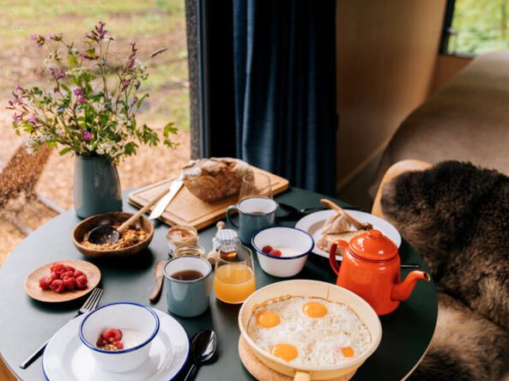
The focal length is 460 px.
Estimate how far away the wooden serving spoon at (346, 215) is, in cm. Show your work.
Edges: (320, 199), (368, 229)
Real size across the view ~ 14.6 cm
Apparent size = sqrt((368 - 320)**2 + (229 - 199)**2) = 57 px
Depth = focal length * real size / apparent size = 460 * 14.6 / 57 = 117.8 cm
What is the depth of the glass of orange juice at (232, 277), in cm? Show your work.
Edges: (238, 243), (238, 304)
Real size across the view ~ 12.7 cm
Apparent size = 304 - 243 = 61 px
Depth = focal length * real size / apparent size = 460 * 12.7 / 61 = 95.8 cm
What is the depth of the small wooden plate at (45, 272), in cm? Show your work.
Edges: (23, 288), (101, 273)
Real size across the view ~ 17.3 cm
Apparent size = sqrt((101 - 23)**2 + (288 - 273)**2) = 79 px
Depth = focal length * real size / apparent size = 460 * 17.3 / 79 = 100.7 cm
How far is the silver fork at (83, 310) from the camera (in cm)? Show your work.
Edges: (103, 289), (24, 369)
Real size across the view ~ 23.0 cm
Apparent size = sqrt((103 - 24)**2 + (369 - 289)**2) = 112 px
Depth = focal length * real size / apparent size = 460 * 23.0 / 112 = 94.5 cm
